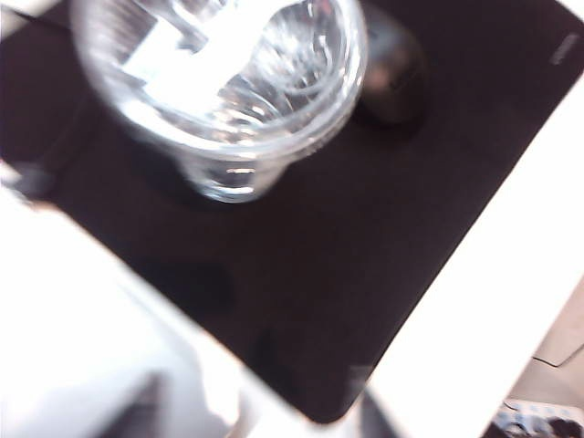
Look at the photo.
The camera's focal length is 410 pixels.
The nearer to the camera, of the spot at <36, 266> and the spot at <69, 130>, is the spot at <36, 266>.
The distance between the lens and the spot at <349, 37> is 15.9 cm.
From the spot at <514, 129> to the spot at <82, 315> it is 29.5 cm.
The distance between the camera and the spot at <514, 129> comes out to 29.4 cm.
Between the spot at <252, 229> and the spot at <82, 315>, the greater distance from the camera belongs to the spot at <252, 229>.
The spot at <435, 77> lies at roughly 29.2 cm from the camera.
